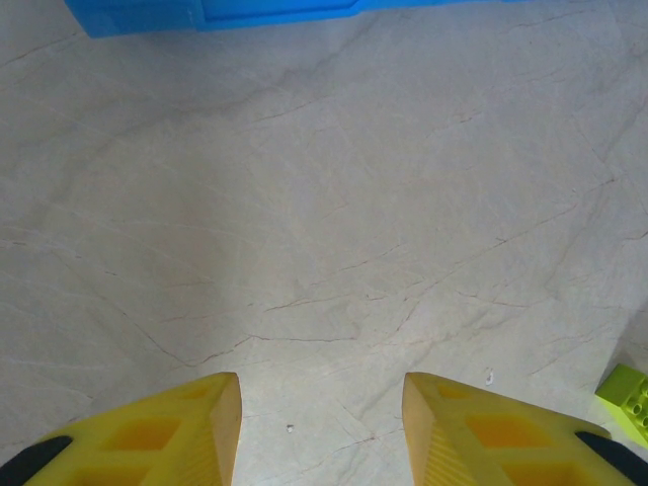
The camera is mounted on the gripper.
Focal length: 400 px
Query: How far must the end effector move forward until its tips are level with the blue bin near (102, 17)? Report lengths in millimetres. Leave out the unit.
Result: 92
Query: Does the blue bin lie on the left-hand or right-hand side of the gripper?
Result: left
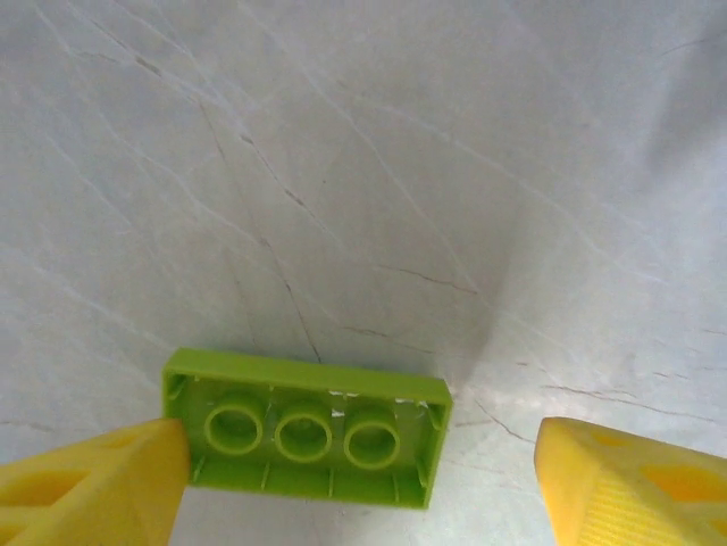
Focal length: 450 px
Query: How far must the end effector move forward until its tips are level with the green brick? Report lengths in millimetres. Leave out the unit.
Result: 10
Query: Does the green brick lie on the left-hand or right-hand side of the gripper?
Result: left
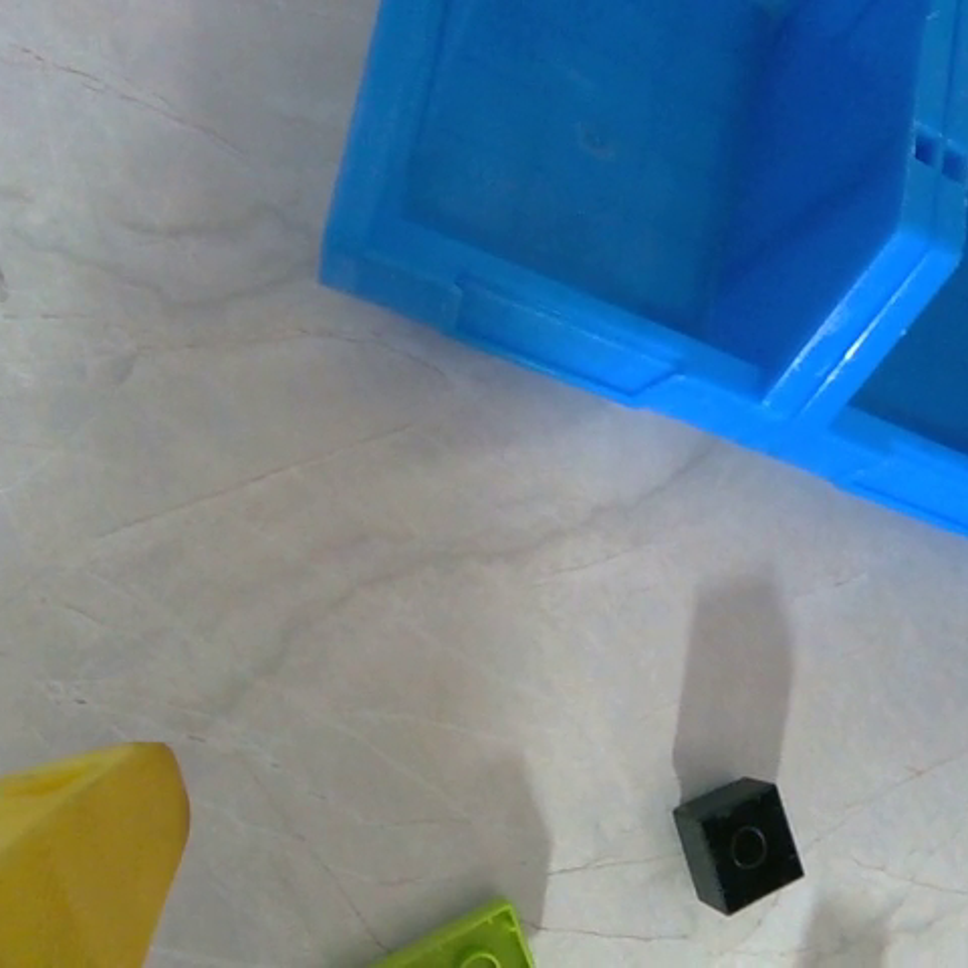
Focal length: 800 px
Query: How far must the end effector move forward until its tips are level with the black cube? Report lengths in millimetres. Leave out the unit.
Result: 112
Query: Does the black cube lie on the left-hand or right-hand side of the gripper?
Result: right
